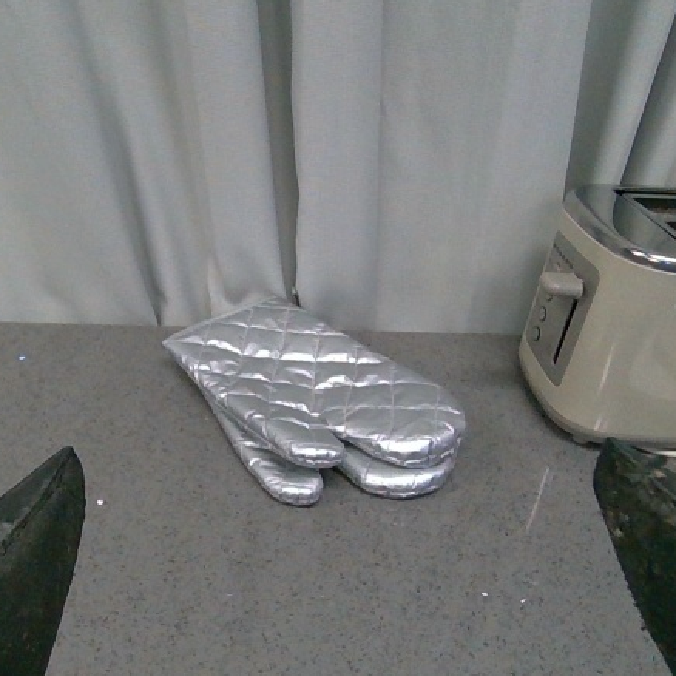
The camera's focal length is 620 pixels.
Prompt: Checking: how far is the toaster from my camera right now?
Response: 0.460 m.

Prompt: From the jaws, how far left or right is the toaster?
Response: 0.271 m to the right.

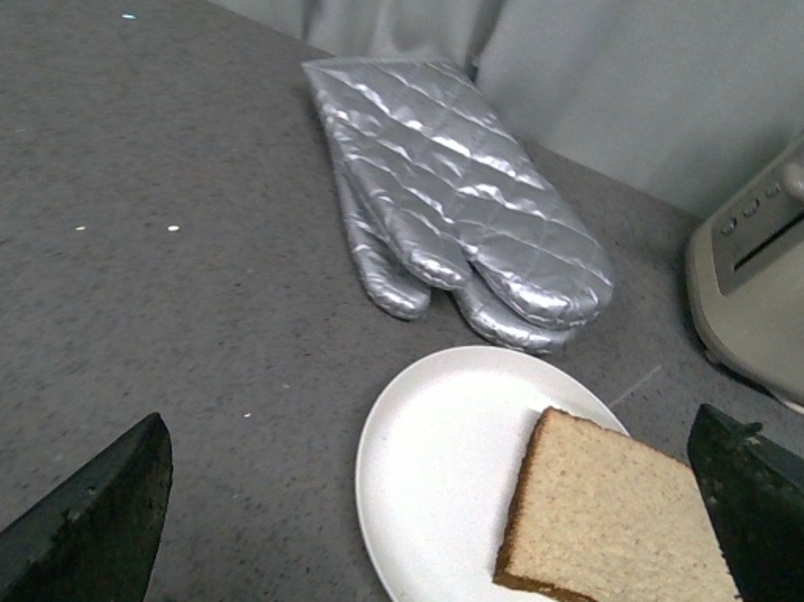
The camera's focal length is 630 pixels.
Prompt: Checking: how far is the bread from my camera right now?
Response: 0.341 m.

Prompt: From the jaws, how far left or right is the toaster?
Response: 0.266 m to the right.

